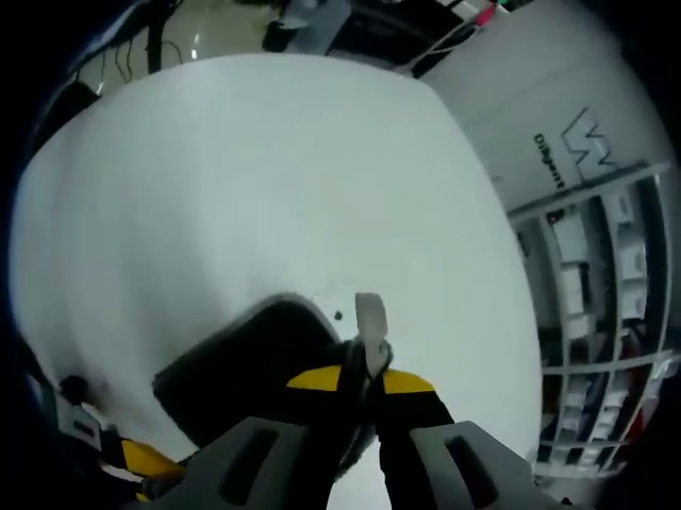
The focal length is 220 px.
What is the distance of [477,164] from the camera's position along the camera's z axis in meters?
0.524

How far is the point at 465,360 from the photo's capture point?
0.332 meters

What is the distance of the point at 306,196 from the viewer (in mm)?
246

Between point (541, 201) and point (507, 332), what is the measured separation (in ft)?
6.420

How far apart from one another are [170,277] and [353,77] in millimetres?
476

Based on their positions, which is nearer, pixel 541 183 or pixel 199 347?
pixel 199 347

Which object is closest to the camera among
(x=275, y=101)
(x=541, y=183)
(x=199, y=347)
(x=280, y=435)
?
(x=280, y=435)

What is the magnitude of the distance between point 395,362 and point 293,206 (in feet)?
0.729

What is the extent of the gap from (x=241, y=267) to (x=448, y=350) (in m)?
0.308

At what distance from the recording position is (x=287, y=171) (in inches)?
9.43

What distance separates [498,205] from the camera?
1.757ft

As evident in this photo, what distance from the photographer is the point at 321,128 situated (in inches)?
10.92

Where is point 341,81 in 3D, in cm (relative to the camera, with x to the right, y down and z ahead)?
(-2.7, -35.3, 32.5)

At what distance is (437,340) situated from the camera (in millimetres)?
305

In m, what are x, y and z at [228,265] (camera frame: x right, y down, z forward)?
(-0.121, 0.000, 0.191)

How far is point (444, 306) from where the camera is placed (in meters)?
0.324

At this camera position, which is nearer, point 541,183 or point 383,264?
point 383,264
